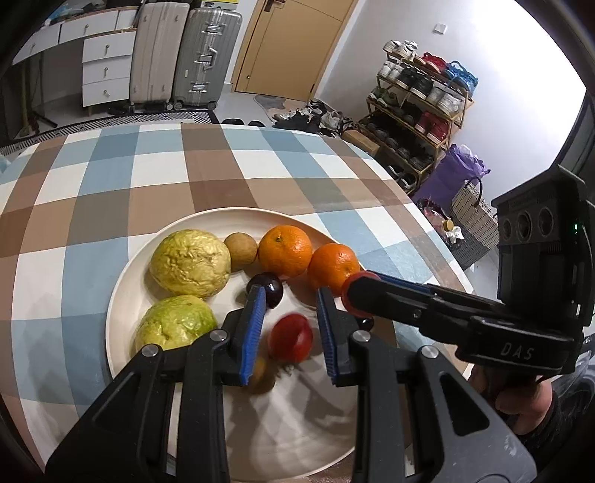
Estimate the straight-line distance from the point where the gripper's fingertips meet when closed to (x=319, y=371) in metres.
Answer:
0.069

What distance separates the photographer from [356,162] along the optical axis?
406 millimetres

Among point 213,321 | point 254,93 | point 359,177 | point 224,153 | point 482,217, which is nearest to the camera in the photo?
point 213,321

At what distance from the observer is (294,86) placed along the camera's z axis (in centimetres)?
207.1

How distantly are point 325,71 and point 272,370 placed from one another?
2.676 m

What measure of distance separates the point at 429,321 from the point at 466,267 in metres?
1.270

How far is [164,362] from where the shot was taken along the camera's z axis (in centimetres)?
6.5

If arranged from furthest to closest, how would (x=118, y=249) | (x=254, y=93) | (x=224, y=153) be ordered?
(x=254, y=93) → (x=224, y=153) → (x=118, y=249)

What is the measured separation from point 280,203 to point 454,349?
273mm

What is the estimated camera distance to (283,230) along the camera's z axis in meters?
0.170

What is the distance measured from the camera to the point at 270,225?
0.193m

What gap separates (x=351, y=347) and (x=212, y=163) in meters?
0.251

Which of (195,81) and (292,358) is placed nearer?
(292,358)

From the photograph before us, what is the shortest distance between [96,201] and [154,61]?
1.411m

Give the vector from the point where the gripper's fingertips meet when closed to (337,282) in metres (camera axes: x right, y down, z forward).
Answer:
(0.033, 0.001, 0.029)

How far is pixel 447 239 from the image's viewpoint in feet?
2.313

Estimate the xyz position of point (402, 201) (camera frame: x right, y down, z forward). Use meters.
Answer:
(0.197, -0.055, 0.370)

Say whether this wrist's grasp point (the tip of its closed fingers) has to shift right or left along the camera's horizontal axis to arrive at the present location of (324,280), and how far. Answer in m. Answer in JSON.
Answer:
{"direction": "right", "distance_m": 0.024}

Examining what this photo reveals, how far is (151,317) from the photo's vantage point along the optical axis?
89 mm

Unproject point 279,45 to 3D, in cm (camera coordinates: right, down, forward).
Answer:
(-11.5, -173.7, 160.6)

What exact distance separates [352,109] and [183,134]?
6.954 ft

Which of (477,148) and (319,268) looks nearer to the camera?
(319,268)

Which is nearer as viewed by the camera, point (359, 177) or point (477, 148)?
point (359, 177)

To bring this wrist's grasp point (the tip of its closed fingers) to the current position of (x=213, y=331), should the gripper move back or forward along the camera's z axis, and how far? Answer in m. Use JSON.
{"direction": "back", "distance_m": 0.050}

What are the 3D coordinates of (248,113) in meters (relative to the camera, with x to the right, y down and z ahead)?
(-0.327, -0.910, 1.565)

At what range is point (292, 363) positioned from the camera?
14.0 centimetres

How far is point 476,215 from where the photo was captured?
773mm
